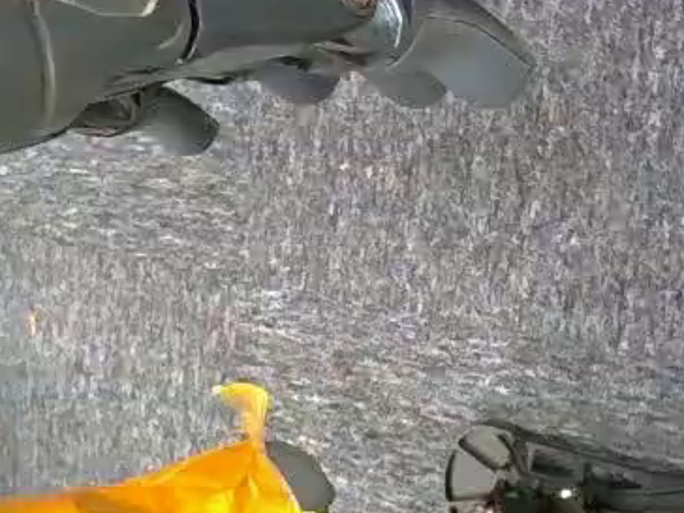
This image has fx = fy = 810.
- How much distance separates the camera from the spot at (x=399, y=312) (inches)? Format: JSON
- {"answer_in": 20.7}
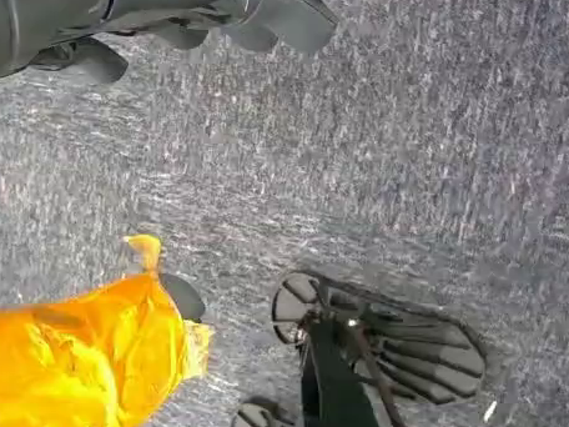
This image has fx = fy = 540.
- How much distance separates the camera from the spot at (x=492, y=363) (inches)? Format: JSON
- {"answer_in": 18.6}
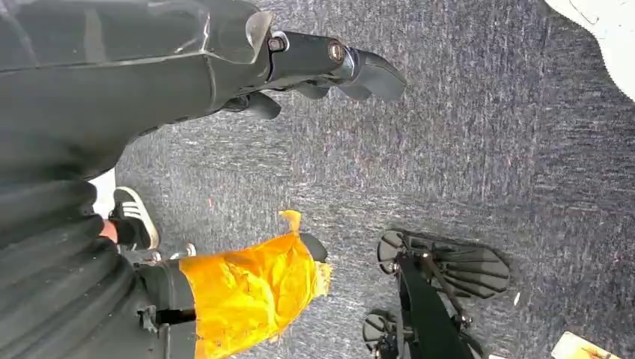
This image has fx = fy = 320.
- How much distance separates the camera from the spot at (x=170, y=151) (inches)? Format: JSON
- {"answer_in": 29.4}
